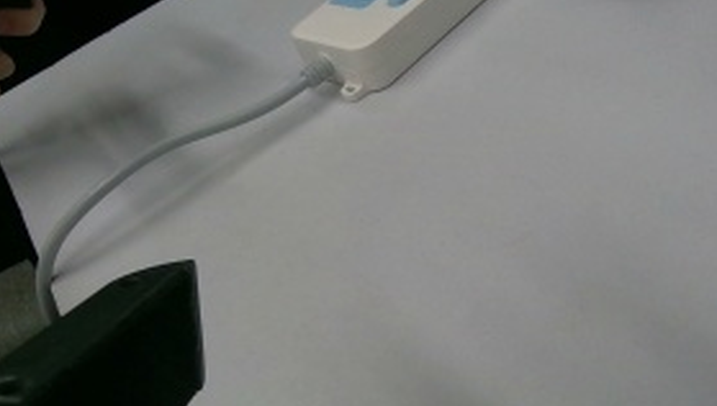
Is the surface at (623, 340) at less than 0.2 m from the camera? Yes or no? yes
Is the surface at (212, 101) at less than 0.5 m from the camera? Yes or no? yes
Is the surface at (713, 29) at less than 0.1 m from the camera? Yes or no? no
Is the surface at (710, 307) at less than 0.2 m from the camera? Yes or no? yes
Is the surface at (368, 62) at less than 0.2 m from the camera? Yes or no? no
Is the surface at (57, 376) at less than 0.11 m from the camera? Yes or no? yes
